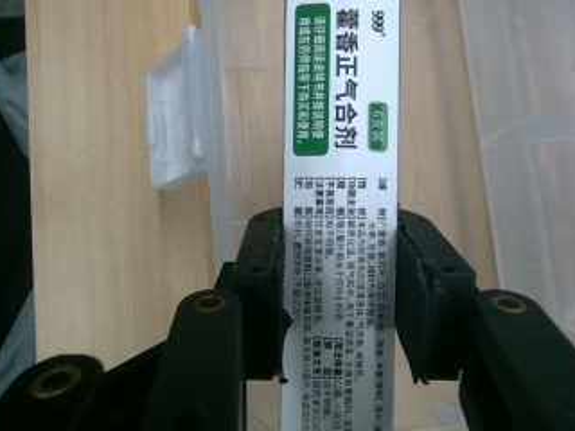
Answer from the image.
Distance from the medicine box located at column 336, row 180 to the surface at column 423, row 126? Use a full sentence. Answer: Going straight from the surface at column 423, row 126 to the medicine box located at column 336, row 180 covers 20.3cm.
How much distance separates the camera from the surface at column 556, row 88? Use a full sentence. Answer: In camera coordinates, the surface at column 556, row 88 has a depth of 27.7cm.
Distance of the surface at column 20, row 216 from the lens? Use a full sentence. Answer: From the viewpoint of this photo, the surface at column 20, row 216 is 32.2cm away.
Find the distance between the surface at column 20, row 216 and the surface at column 263, row 340. Use a full sentence. Answer: The surface at column 20, row 216 and the surface at column 263, row 340 are 32.3cm apart.
From where this photo was taken, how far away is the medicine box located at column 336, row 180? Use a full sentence. Answer: The depth at the medicine box located at column 336, row 180 is 9.6cm.
i need the depth for the surface at column 306, row 196
Use a full sentence. Answer: The image puts the surface at column 306, row 196 at a depth of 9.6cm.
